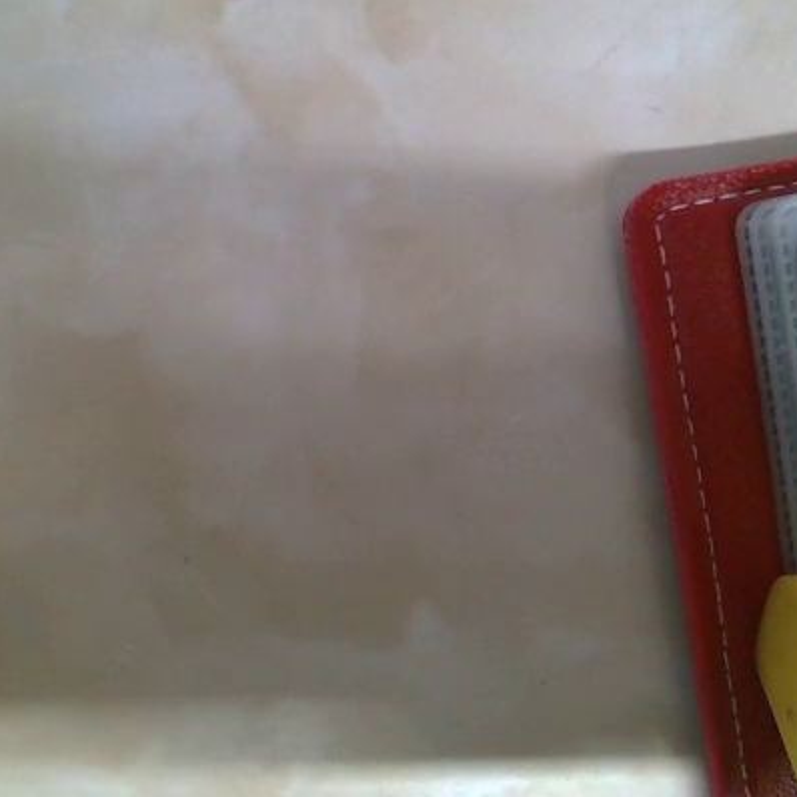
Distance and direction, both horizontal and vertical, from the gripper's aim to the red card holder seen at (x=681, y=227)?
3.6 cm to the right / 4.2 cm up.
Along the gripper's forward direction, how far do the fingertips have left to the red card holder?
Approx. 1.8 cm.
